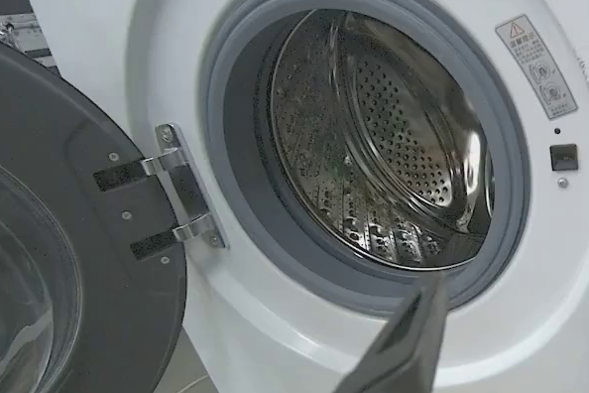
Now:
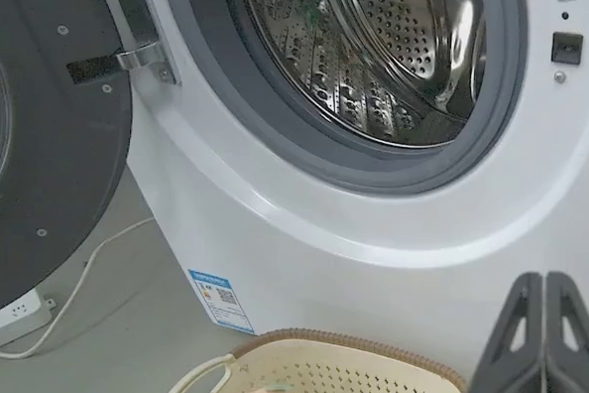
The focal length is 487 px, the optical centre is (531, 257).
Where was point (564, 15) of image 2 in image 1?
[556, 130]
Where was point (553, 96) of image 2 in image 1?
[560, 200]
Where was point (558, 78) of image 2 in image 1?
[561, 184]
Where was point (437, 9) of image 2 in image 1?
[448, 145]
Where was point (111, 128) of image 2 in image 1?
[169, 295]
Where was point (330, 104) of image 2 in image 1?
[362, 243]
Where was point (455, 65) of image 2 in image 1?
[470, 190]
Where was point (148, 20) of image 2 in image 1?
[198, 196]
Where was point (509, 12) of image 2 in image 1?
[508, 136]
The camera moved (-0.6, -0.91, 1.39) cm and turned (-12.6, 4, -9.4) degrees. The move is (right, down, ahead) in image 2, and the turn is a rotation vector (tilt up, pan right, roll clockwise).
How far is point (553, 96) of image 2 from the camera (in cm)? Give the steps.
Same point in image 1: (560, 200)
Lens distortion: small
Without the rotation = (560, 200) rotated by (12.6, -4, 9.4) degrees = (545, 91)
Shift in x = 545 - 553 = -8 px, too small to triangulate
Estimated depth ≈ 38.6 cm
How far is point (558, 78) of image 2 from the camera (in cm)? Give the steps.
Same point in image 1: (561, 184)
Lens distortion: small
Without the rotation = (561, 184) rotated by (12.6, -4, 9.4) degrees = (549, 73)
Shift in x = 549 - 558 = -9 px, too small to triangulate
Estimated depth ≈ 37.4 cm
